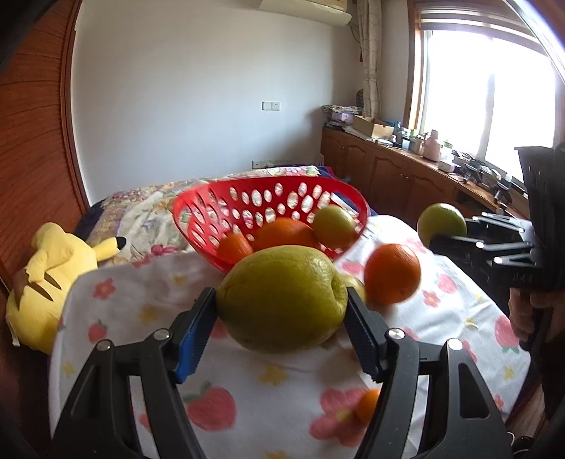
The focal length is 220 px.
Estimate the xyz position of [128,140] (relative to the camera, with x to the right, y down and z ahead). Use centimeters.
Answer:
(-137.2, -84.4, 146.4)

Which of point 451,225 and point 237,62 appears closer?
point 451,225

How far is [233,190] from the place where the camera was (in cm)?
35.3

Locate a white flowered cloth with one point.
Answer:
(148, 317)

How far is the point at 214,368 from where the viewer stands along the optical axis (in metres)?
0.18

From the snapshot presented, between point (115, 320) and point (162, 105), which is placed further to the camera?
point (162, 105)

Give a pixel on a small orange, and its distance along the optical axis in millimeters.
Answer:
[367, 406], 130 millimeters

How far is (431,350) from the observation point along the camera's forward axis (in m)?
0.06

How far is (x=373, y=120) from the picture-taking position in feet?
5.53

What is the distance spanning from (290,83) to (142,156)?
60.80 inches

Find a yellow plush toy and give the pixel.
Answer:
[49,275]

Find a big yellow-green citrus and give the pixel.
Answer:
(279, 296)

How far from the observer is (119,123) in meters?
1.34

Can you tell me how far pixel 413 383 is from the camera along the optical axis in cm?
4.5

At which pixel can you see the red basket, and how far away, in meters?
(254, 201), 0.367 meters

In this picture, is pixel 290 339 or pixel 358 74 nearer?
pixel 290 339

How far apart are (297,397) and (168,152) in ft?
6.79

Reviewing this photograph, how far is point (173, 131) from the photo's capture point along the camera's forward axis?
5.293 ft

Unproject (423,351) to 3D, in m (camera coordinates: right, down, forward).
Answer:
(0.057, 0.046, 0.063)

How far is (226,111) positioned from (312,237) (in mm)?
1894

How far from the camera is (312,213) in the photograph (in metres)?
0.35

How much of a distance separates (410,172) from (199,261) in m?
1.45
